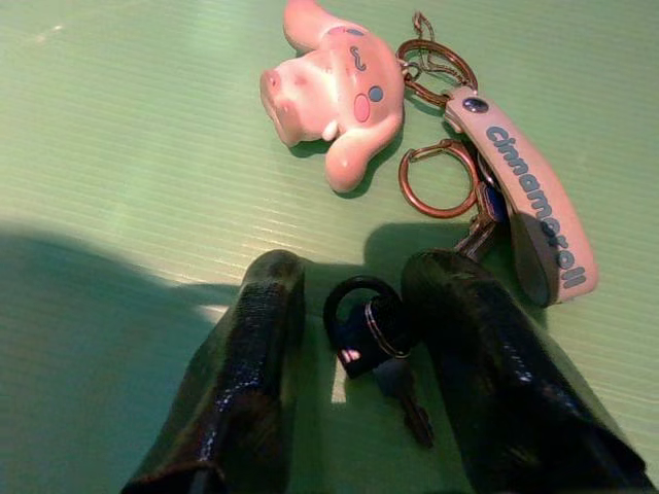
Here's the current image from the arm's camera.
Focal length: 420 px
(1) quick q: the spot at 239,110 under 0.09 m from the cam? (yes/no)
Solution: No
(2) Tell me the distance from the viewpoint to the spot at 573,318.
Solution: 0.102 m
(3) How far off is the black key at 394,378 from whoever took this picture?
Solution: 0.093 m
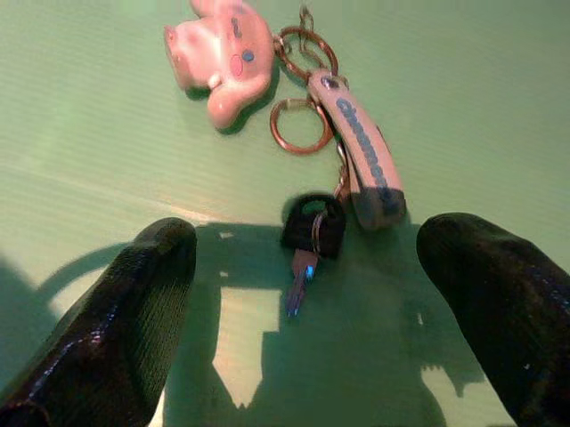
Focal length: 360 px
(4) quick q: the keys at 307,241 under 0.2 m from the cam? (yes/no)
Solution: Yes
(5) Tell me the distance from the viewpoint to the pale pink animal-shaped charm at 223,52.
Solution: 0.117 m
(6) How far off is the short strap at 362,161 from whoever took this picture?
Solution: 0.121 m
